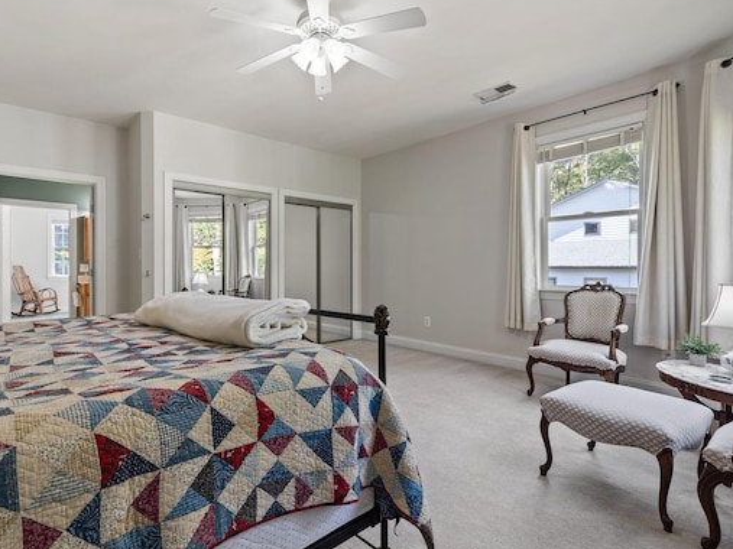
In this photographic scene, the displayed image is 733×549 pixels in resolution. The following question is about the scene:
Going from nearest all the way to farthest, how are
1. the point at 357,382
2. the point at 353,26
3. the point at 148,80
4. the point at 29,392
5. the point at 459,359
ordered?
the point at 29,392 → the point at 357,382 → the point at 353,26 → the point at 148,80 → the point at 459,359

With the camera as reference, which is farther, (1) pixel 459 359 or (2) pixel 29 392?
(1) pixel 459 359

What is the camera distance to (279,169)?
16.4 feet

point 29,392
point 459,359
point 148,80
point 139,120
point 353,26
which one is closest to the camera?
point 29,392

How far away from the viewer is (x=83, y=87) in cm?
329

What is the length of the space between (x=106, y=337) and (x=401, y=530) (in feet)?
4.72

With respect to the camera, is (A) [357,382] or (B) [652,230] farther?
(B) [652,230]

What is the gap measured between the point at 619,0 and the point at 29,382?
130 inches

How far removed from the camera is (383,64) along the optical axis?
258 centimetres

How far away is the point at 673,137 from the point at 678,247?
83 centimetres

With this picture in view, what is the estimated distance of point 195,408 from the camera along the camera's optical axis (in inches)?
36.3

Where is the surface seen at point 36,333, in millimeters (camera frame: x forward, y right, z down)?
(1752, -1460, 259)

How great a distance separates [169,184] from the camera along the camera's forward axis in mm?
3961

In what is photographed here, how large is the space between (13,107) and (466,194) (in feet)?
15.0

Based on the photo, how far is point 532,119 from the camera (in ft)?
13.7

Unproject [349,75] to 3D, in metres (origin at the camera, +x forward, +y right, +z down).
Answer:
(3.32, -0.15, -1.61)

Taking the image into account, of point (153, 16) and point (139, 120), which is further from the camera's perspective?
point (139, 120)

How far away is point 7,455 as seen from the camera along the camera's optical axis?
0.68 meters

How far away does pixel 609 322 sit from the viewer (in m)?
3.52

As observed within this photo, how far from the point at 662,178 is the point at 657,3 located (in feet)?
4.22

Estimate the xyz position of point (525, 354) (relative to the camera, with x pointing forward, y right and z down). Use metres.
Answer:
(4.26, 1.56, 0.79)

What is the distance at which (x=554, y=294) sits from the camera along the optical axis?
4144mm

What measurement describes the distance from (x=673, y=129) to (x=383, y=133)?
2651 millimetres
